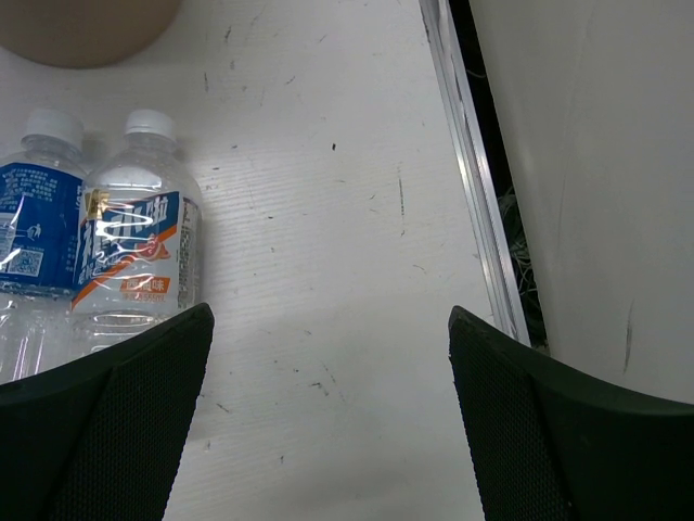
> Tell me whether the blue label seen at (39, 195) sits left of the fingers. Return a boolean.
True
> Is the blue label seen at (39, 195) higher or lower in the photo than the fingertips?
Higher
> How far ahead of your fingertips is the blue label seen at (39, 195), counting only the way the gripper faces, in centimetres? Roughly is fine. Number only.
10
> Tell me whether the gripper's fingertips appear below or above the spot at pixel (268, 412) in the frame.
Above
